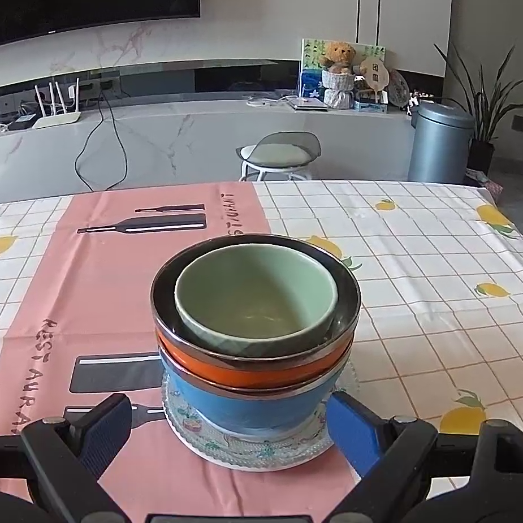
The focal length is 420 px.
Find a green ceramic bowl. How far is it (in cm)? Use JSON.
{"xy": [253, 301], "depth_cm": 28.9}
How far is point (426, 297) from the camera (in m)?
0.424
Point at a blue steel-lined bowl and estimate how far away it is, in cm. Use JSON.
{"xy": [253, 415], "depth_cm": 23.9}
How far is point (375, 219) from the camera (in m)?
0.568
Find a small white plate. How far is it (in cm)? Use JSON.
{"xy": [202, 439], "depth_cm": 27.1}
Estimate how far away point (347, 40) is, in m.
1.544
